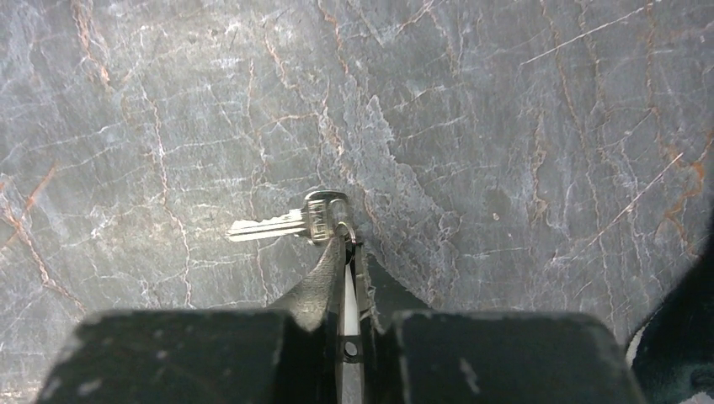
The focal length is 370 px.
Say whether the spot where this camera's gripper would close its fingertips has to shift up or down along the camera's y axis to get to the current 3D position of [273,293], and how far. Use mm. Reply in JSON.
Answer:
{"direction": "down", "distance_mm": 23}

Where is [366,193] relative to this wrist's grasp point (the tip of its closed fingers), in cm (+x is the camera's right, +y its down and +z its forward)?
(0.7, -2.1, 0.8)

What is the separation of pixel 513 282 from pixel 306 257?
0.322 ft

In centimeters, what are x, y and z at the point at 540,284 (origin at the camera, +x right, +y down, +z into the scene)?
(8.9, 3.9, 17.4)

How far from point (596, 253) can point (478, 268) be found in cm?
6.0

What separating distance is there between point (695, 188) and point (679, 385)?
95 mm

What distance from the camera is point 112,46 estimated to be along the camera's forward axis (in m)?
0.137

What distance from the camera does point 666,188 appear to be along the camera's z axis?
0.175 metres

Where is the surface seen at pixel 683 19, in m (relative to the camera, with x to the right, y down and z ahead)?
(0.147, -0.082, 0.163)

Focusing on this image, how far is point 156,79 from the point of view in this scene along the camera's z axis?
141mm

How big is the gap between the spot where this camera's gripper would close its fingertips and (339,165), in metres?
0.033

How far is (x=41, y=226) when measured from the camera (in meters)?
0.143

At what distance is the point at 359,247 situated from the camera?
12.9 centimetres

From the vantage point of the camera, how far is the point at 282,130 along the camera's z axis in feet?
0.489

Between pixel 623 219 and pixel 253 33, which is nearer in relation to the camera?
pixel 253 33

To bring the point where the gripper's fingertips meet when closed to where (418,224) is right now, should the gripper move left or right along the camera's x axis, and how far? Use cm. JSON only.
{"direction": "right", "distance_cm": 3.0}

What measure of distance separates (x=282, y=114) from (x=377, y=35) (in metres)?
0.050

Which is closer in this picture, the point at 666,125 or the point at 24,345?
the point at 24,345

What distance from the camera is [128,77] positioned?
0.139m

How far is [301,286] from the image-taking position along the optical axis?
0.305 ft

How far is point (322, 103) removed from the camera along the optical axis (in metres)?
0.149

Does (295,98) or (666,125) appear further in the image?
(666,125)

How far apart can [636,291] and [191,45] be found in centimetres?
23.5

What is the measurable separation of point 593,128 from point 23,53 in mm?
235

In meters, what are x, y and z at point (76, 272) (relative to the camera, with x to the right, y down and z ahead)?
(-0.114, 0.028, 0.148)
